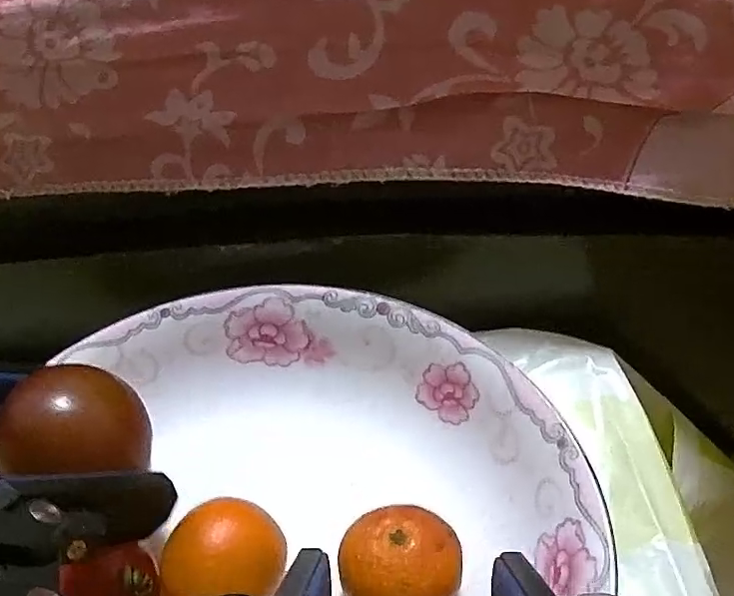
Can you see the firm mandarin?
yep
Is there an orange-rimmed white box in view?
nope
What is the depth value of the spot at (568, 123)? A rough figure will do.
218 millimeters
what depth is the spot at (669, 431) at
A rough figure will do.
245 millimeters
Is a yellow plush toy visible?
nope
